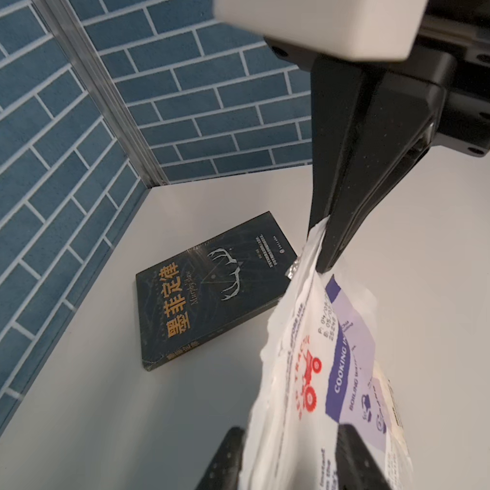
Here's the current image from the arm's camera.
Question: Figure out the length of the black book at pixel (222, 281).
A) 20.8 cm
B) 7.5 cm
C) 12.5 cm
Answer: A) 20.8 cm

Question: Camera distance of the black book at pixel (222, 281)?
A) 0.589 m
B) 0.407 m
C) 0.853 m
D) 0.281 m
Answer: B) 0.407 m

